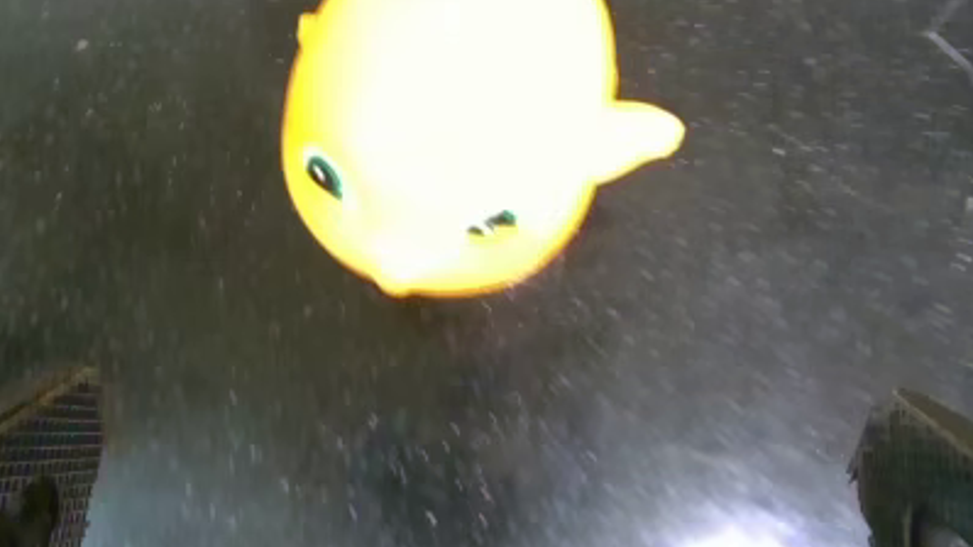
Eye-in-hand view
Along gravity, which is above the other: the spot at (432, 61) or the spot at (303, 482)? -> the spot at (432, 61)
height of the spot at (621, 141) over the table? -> 6.9 cm
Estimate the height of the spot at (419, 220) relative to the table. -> 8.9 cm
